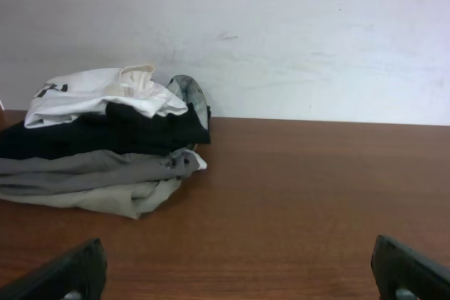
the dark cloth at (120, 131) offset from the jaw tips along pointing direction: 10.4 in
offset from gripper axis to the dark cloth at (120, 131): left by 6.2 in, then down by 2.3 in
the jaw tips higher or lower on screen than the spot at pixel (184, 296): higher
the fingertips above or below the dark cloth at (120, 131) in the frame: below
